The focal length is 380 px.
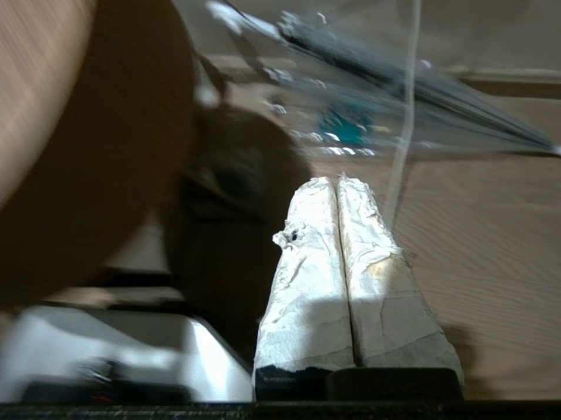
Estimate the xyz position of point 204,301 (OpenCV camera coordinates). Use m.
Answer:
(-0.163, 0.196, 0.810)

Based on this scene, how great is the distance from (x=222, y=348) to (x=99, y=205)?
31.2 centimetres

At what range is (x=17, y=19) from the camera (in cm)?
23.4

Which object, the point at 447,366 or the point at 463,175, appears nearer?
the point at 447,366

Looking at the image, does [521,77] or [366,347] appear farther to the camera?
[521,77]

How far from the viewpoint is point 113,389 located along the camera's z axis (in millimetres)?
532

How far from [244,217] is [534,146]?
0.598m

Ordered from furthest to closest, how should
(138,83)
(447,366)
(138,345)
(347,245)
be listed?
1. (138,345)
2. (138,83)
3. (347,245)
4. (447,366)

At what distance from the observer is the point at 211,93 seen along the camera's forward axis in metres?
0.895

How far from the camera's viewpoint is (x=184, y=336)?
0.542m

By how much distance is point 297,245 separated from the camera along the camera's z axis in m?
0.095

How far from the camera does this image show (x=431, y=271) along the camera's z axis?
73.6 centimetres

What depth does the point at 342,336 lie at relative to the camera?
0.241 feet

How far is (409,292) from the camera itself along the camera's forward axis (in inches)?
3.26

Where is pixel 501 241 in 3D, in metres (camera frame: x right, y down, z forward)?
(0.436, 0.062, 0.713)

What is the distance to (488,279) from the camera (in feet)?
2.327

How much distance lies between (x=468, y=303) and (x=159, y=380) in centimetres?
56.9

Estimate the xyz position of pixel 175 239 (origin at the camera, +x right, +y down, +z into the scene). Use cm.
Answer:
(-23.2, 6.6, 84.3)

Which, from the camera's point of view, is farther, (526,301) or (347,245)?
(526,301)

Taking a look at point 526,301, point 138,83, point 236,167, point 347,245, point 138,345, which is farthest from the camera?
point 236,167

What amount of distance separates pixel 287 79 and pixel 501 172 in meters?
0.464

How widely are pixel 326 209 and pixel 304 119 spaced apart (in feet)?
2.248

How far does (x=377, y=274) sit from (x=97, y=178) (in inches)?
9.53
